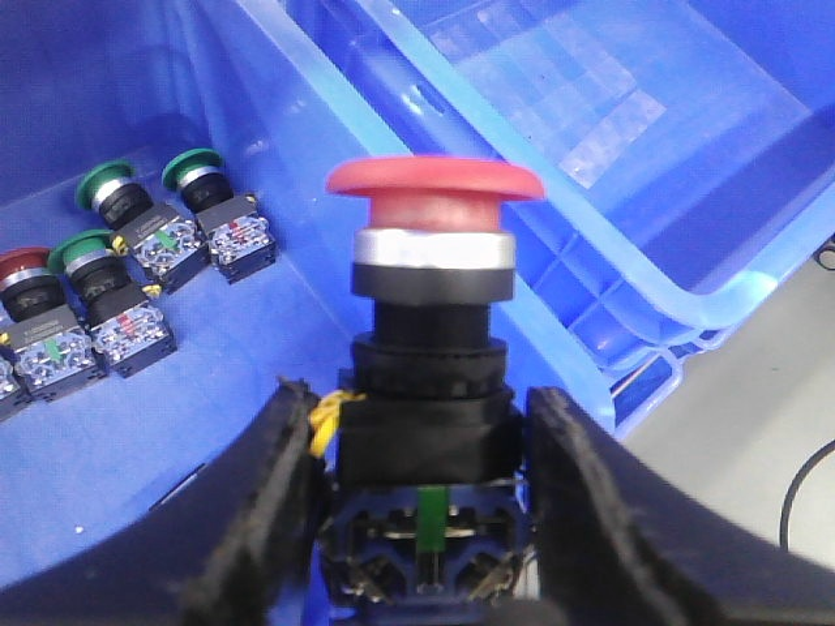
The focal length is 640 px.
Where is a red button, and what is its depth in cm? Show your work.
Pixel: (433, 183)
Edge pixels: (341, 194), (543, 194)
Apparent span = 543 − 341 = 202 px
True span ≈ 3.5 cm
Depth = focal length × true span ÷ apparent span = 640 × 3.5 ÷ 202 = 11.1 cm
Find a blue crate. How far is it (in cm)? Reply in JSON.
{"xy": [236, 78], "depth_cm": 32.9}
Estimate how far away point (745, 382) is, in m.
1.281
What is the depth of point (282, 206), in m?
0.370
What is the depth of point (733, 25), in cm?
60.3
